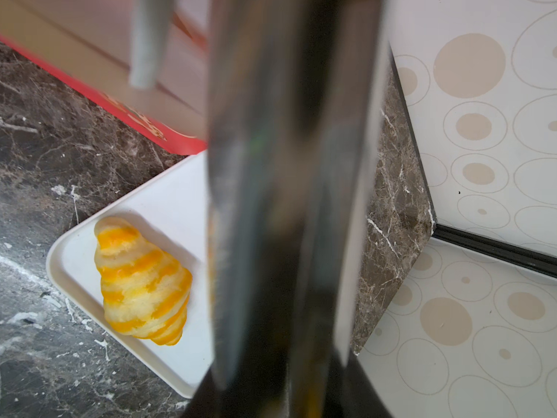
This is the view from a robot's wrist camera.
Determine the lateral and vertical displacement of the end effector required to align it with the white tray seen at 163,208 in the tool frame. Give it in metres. Left: 0.137 m, down: 0.048 m
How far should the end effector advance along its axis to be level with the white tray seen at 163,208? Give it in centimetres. 17.9 cm
